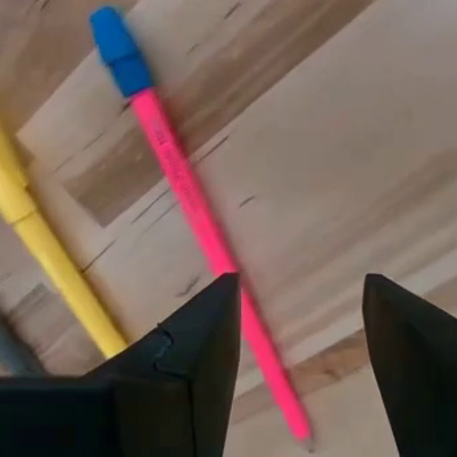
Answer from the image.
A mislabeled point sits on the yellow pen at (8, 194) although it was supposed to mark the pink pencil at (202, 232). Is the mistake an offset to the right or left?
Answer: Left.
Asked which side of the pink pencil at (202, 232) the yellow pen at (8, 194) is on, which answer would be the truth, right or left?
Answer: Left.
